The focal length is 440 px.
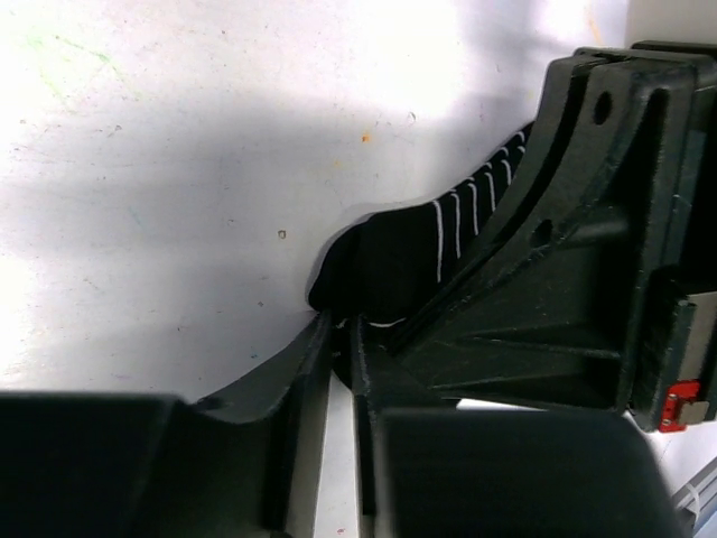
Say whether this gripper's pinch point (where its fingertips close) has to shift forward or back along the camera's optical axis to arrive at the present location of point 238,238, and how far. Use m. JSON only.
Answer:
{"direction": "back", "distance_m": 0.018}

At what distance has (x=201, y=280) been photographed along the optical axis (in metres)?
0.127

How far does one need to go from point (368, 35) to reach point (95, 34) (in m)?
0.079

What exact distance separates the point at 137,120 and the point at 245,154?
0.096 feet

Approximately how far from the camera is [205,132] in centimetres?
12.0

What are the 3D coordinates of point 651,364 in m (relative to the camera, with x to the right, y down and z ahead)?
(0.082, 0.026, 0.121)

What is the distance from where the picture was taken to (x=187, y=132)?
0.117 meters

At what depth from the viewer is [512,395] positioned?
0.478ft

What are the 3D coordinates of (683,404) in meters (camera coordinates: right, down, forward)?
(0.091, 0.037, 0.121)

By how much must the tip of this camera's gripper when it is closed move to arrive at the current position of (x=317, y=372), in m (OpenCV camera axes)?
(-0.003, 0.006, -0.048)

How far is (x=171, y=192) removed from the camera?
11.8cm

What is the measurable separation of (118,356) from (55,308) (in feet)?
0.066

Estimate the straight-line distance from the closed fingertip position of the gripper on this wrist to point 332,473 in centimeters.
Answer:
6.4

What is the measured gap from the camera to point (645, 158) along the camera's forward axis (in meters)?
0.102

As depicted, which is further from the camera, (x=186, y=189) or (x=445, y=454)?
(x=186, y=189)

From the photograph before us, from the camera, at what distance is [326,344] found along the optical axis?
0.406ft

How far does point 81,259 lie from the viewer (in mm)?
109

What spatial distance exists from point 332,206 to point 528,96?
10.7 cm

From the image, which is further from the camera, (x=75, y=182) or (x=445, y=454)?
(x=75, y=182)

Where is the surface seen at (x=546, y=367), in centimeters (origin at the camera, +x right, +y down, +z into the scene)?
(6.3, 3.2, 14.6)

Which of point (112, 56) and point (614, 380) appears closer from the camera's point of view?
point (112, 56)

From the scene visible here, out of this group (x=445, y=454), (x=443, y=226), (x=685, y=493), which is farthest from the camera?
(x=685, y=493)

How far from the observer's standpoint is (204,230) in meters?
0.125

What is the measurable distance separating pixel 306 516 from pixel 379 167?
0.110 metres

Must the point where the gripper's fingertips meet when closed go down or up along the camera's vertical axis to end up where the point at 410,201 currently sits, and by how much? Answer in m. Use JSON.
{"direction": "up", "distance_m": 0.044}

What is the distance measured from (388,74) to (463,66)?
3.6cm

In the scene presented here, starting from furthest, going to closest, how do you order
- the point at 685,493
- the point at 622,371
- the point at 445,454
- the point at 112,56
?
the point at 685,493 → the point at 622,371 → the point at 112,56 → the point at 445,454
